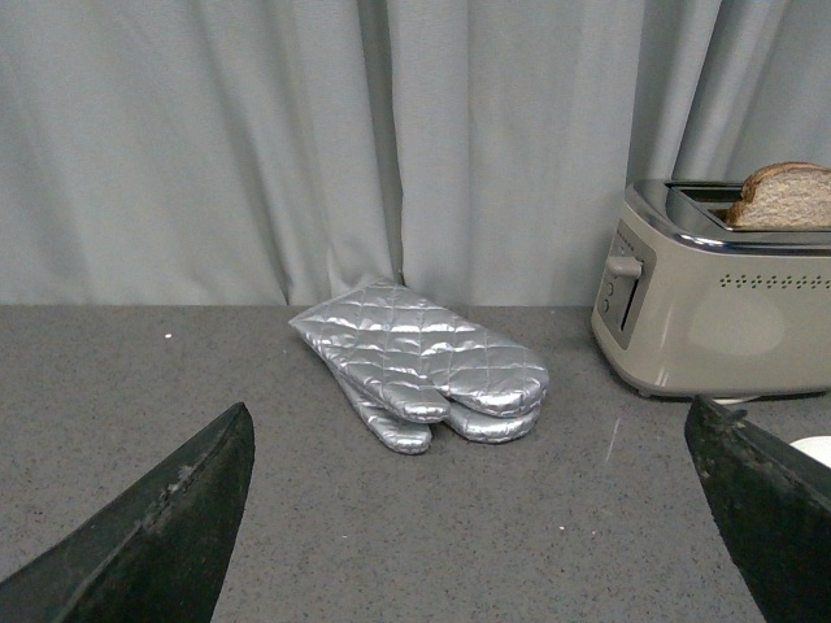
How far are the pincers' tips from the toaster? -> Roughly 0.445 m
